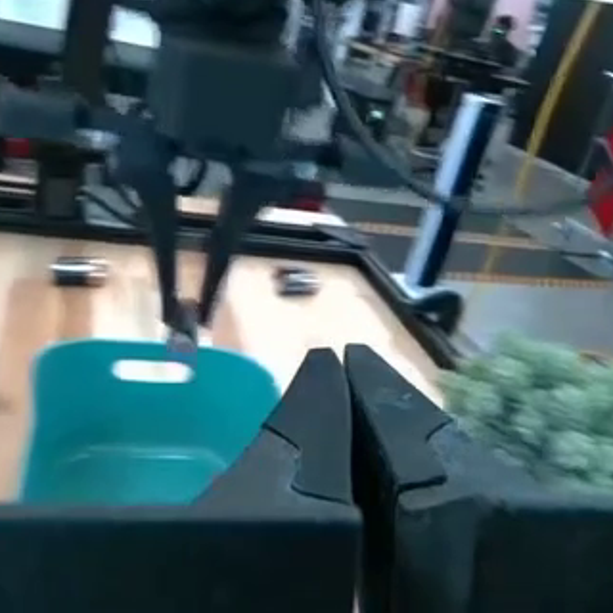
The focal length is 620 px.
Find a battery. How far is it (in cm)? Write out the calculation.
Pixel: (77, 271)
Edges: (50, 272), (108, 272)
Size in the image = 108 - 50 = 58 px
Real size: about 5.4 cm
Distance = focal length * real size / size in the image = 620 * 5.4 / 58 = 57.7 cm
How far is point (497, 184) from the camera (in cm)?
433.3
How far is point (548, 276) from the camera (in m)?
3.511
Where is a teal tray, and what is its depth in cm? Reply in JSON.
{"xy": [136, 439], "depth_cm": 40.9}
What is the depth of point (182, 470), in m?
0.407
